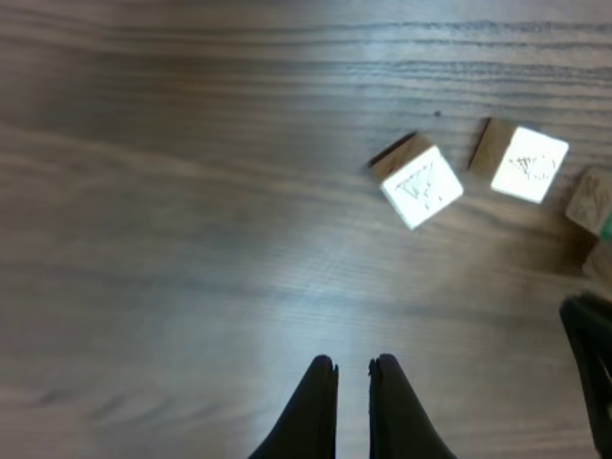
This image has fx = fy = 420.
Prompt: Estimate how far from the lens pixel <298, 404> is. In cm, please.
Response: 7.0 cm.

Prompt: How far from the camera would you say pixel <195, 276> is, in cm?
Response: 23.9 cm.

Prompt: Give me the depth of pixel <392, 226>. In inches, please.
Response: 9.0 in.

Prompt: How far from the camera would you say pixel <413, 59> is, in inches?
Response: 7.7 in.

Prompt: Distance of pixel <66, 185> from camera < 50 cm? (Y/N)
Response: Y.

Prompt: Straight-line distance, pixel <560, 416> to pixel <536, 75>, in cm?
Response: 25.0 cm.

